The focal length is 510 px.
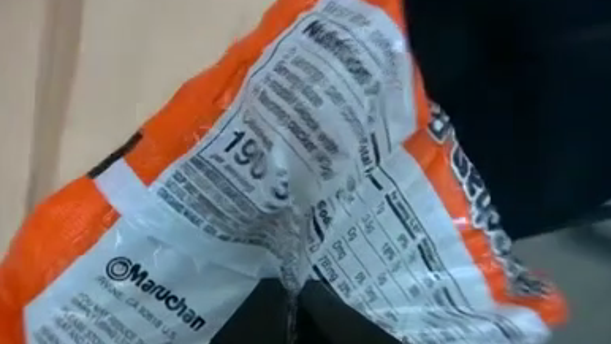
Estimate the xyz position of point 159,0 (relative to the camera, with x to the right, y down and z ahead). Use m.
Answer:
(-0.068, -0.078, 0.235)

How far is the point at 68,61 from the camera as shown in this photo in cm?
21.8

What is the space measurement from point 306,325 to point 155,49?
0.184 meters

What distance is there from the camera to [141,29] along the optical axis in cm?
23.2

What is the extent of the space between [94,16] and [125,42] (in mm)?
17

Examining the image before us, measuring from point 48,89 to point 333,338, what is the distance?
0.191 m

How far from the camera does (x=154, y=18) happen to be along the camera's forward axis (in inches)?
9.23

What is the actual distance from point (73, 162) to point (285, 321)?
0.174 m

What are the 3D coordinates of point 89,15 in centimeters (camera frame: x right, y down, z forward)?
(-9.5, -6.9, 22.0)

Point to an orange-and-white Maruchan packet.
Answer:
[254,243]

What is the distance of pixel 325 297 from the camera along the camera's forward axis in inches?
3.72

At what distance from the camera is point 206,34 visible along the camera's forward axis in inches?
9.73

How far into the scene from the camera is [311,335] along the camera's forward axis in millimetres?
84

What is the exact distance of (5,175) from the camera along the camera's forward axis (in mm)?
209

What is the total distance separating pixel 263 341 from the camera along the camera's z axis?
7.4 centimetres
